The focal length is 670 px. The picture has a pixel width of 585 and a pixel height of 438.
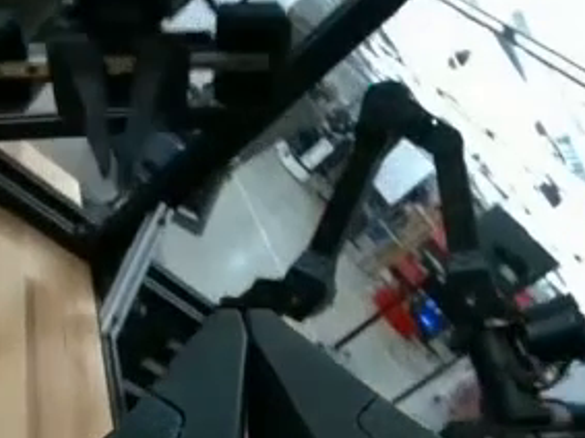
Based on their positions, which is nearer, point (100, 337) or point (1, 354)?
point (1, 354)

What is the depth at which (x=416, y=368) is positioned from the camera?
5096 mm

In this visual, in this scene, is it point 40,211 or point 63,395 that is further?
point 40,211

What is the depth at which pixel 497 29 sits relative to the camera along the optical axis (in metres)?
4.262

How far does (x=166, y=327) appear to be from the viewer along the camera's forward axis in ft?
2.627

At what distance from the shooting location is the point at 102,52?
14.37 inches

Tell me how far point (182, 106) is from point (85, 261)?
0.379 meters

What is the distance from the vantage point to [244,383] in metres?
0.081

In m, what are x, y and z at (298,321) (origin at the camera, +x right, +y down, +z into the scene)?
(0.004, 0.133, 0.879)

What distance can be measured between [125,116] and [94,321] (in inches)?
13.84

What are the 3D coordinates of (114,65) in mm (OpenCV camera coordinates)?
(-102, -88, 372)

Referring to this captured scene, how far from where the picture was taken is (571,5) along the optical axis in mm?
4191

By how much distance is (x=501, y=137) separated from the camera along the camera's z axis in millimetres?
4365

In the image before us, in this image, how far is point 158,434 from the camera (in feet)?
0.209

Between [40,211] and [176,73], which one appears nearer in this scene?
[176,73]

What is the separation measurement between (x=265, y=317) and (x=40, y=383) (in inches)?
18.46

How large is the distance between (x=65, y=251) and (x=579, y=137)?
13.187 feet

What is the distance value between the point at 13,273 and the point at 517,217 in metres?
4.104

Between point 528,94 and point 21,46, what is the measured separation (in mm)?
4253

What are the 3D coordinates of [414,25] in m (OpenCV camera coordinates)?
(0.744, -1.216, 4.392)

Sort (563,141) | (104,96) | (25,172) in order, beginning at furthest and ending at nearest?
(563,141)
(25,172)
(104,96)

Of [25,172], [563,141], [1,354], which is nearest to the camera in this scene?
[1,354]

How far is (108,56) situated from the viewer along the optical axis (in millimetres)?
368
